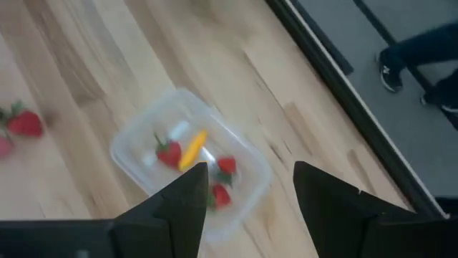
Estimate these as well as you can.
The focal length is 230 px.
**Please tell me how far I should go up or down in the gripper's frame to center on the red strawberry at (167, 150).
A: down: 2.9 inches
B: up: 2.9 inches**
A: down: 2.9 inches

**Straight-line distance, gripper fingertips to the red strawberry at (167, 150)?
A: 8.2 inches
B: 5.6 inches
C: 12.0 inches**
A: 8.2 inches

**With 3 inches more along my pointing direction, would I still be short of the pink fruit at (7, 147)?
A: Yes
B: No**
A: Yes

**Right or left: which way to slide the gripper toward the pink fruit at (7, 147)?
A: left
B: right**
A: left

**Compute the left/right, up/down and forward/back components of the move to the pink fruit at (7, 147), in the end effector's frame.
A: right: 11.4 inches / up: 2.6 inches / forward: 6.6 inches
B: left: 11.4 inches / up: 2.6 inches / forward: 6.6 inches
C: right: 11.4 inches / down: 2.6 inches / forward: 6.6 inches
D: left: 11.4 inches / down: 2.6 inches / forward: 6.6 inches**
D: left: 11.4 inches / down: 2.6 inches / forward: 6.6 inches

